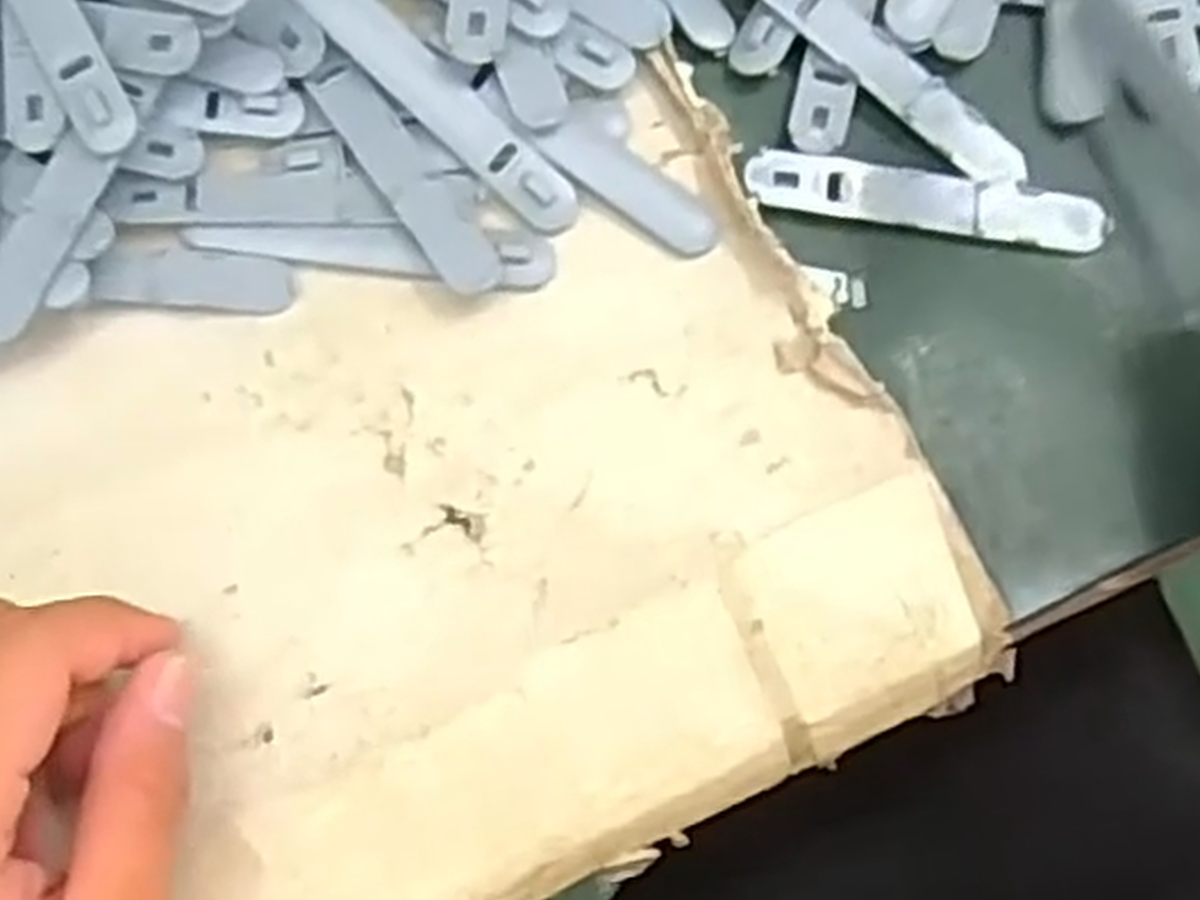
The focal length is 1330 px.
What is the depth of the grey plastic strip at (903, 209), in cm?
34.5
